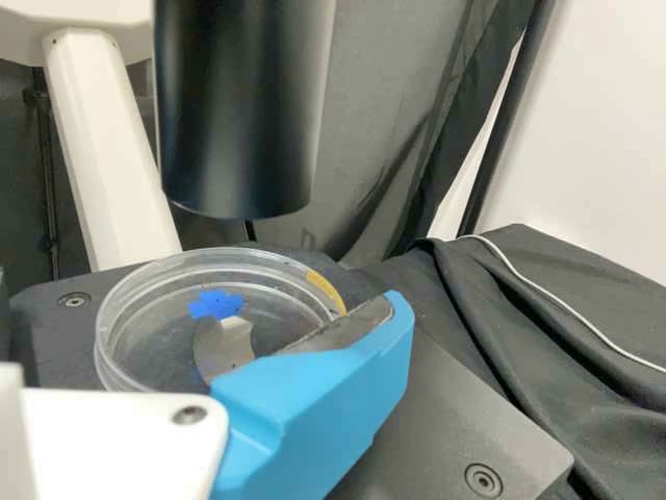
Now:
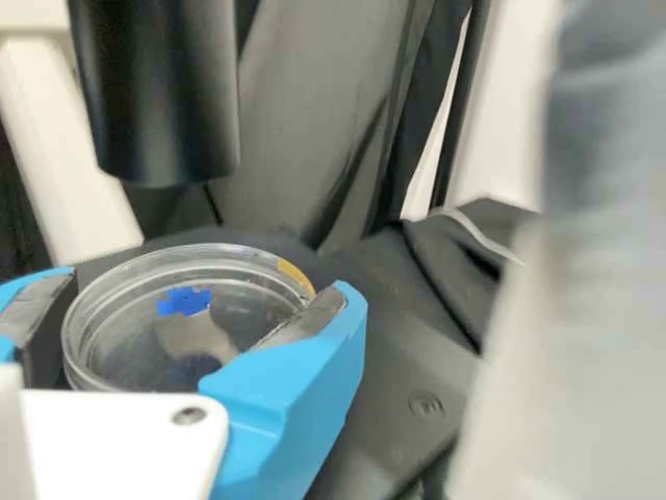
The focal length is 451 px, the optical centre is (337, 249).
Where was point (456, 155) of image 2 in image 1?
[492, 180]
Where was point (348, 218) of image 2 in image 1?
[374, 232]
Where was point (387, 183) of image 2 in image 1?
[418, 201]
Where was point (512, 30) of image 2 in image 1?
[565, 59]
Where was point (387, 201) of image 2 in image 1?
[416, 218]
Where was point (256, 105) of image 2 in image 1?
hidden
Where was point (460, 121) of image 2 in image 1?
[501, 145]
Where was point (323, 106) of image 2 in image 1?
[362, 118]
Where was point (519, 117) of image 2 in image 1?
[564, 147]
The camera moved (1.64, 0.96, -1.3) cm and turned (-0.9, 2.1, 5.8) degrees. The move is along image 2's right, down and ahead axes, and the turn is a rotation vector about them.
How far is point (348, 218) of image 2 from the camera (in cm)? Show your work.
Same point in image 1: (374, 232)
Lens distortion: small
Corrected for the turn = (374, 232) rotated by (0.9, -2.1, -5.8) degrees = (355, 222)
Shift in x = 355 - 348 = 7 px, too small to triangulate
Estimated depth ≈ 101.6 cm
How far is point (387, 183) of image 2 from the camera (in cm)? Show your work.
Same point in image 1: (418, 201)
Lens distortion: small
Corrected for the turn = (418, 201) rotated by (0.9, -2.1, -5.8) degrees = (396, 187)
Shift in x = 396 - 387 = 9 px, too small to triangulate
Estimated depth ≈ 103.4 cm
